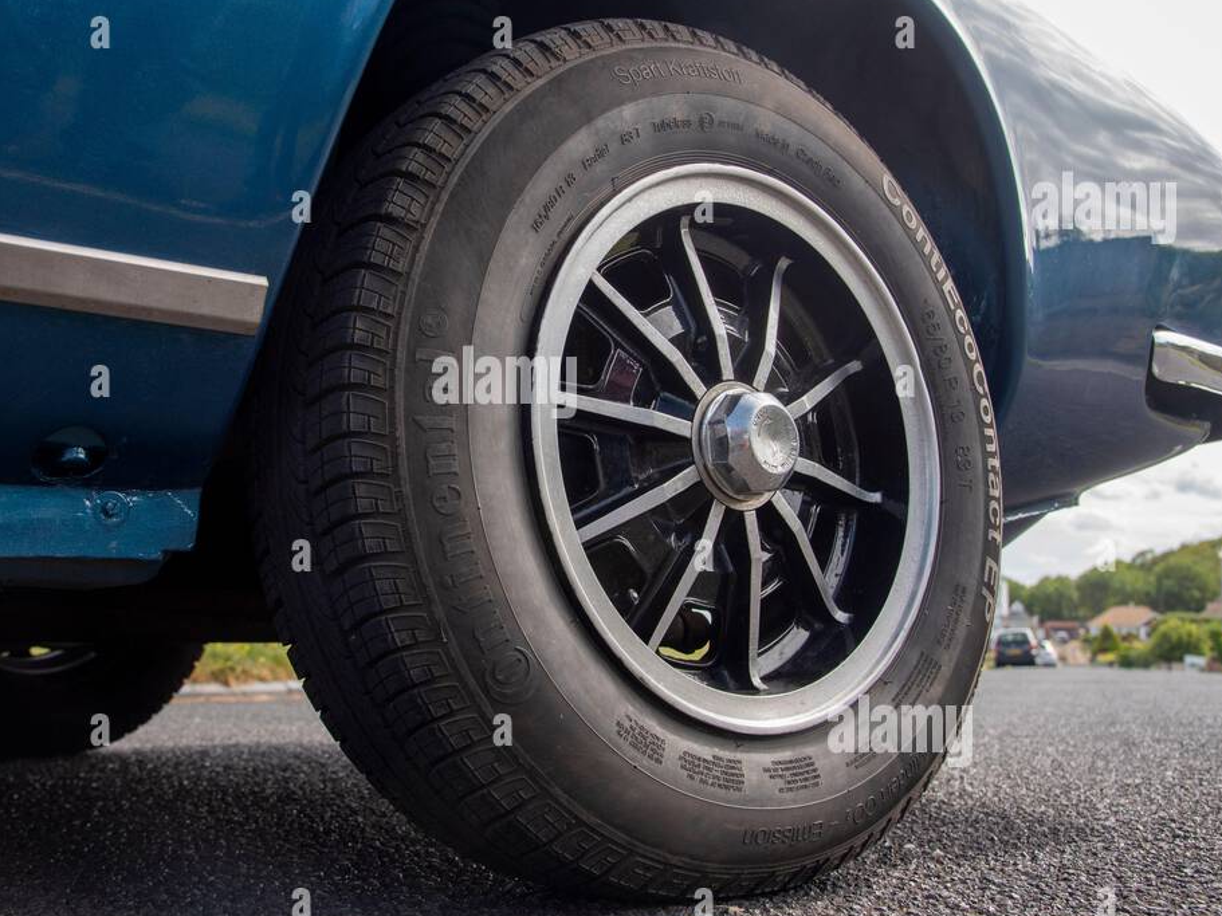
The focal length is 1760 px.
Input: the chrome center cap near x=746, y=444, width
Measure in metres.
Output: 0.078 m
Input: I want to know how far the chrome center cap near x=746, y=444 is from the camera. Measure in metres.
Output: 1.106 m
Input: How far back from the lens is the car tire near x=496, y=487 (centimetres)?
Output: 100.8 cm
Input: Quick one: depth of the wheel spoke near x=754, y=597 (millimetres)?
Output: 1134 mm
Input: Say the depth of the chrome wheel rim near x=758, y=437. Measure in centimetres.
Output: 110.8 cm
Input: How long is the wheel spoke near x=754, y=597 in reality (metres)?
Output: 0.113 m
